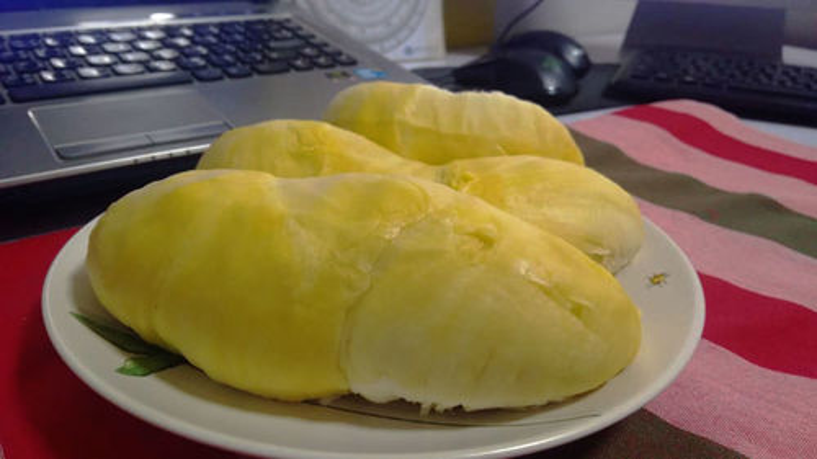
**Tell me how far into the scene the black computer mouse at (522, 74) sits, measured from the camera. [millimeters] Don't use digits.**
Six hundred seventy-two millimetres

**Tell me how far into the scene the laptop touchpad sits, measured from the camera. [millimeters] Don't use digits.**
Four hundred ninety-seven millimetres

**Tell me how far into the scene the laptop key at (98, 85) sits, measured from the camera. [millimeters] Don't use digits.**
Five hundred twenty-six millimetres

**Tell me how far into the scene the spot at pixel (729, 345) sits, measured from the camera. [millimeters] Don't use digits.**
Four hundred eleven millimetres

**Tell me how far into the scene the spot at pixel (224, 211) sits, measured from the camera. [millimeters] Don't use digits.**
Three hundred forty-four millimetres

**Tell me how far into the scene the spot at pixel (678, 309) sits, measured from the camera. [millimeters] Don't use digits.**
Three hundred seventy-two millimetres

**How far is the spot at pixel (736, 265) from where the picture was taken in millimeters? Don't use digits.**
Four hundred sixty-six millimetres

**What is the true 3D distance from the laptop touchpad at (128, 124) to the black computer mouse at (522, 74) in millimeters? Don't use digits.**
Two hundred seventy-seven millimetres

